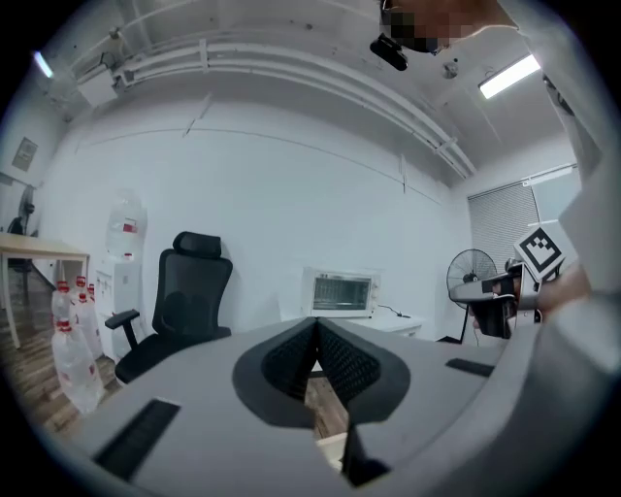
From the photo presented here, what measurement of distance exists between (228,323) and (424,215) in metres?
2.361

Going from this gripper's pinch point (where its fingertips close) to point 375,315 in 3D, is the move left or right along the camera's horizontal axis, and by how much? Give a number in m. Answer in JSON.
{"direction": "right", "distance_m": 0.388}

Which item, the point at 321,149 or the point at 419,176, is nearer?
the point at 321,149

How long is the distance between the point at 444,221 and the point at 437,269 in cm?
76.2

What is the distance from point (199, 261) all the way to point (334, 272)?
87.4 centimetres

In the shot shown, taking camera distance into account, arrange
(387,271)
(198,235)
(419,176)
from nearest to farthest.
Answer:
1. (198,235)
2. (387,271)
3. (419,176)

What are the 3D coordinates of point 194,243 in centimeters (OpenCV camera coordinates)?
(-81.0, -2.6, 84.1)

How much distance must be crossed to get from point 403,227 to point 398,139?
4.396 feet

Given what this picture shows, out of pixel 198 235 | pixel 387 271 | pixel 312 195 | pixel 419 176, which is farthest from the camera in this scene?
pixel 419 176

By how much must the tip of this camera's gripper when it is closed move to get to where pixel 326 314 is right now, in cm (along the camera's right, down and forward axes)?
(6.0, 28.3, 58.2)

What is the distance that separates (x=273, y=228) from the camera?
1.079m

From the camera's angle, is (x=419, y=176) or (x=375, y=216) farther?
(x=419, y=176)

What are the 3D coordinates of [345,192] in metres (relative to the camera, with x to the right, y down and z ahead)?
(0.301, -0.497, 1.271)

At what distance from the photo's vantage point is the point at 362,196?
1.319m

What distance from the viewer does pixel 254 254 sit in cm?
102.9

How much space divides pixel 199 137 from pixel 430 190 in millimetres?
2815

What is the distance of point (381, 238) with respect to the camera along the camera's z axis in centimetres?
134.3

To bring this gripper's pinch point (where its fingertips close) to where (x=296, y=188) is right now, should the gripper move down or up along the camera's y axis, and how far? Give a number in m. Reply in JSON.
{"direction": "up", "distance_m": 0.533}

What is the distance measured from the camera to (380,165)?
1435 millimetres

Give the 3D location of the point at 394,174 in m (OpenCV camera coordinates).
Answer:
(0.956, -0.856, 1.483)

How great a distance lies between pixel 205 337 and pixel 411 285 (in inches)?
75.53

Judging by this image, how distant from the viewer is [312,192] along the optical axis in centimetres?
118.5

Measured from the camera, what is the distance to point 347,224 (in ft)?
4.102

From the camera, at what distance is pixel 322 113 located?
1.303m

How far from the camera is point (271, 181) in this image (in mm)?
1096

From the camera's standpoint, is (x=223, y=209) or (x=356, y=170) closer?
(x=223, y=209)

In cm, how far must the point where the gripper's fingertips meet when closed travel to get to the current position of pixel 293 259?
100.6
